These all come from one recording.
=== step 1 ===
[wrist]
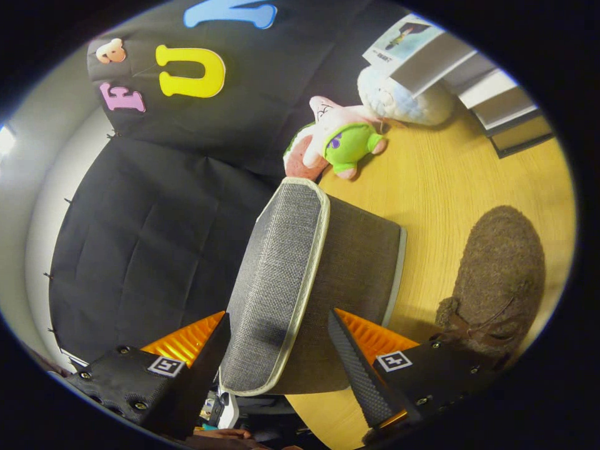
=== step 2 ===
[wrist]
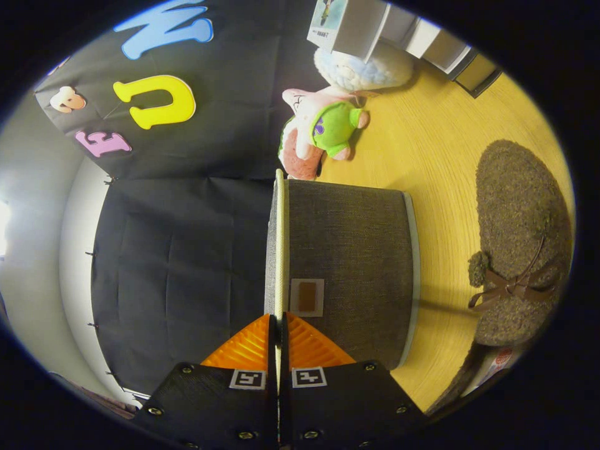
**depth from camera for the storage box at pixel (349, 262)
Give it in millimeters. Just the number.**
179

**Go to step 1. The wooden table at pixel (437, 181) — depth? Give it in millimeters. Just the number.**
219

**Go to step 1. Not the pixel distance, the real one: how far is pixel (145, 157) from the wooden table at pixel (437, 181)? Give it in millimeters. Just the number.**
1434

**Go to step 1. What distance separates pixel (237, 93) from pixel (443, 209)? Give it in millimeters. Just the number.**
710

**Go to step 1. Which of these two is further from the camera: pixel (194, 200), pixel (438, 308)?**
pixel (194, 200)

